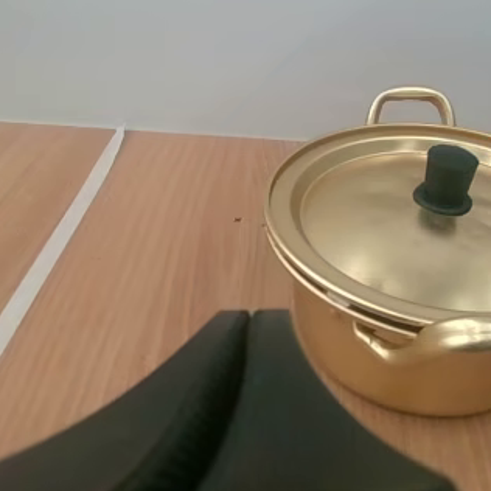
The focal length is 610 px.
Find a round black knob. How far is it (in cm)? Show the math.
Location: (443, 193)
Edge pixels: (439, 214), (453, 147)
Span in pixels = √((453 - 439)² + (214 - 147)²) = 68 px
True span ≈ 3.1 cm
Distance from the camera = focal length · true span / span in pixels = 610 · 3.1 / 68 = 27.8 cm
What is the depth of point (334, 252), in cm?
26.0
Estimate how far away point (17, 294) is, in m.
0.32
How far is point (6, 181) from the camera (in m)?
0.42
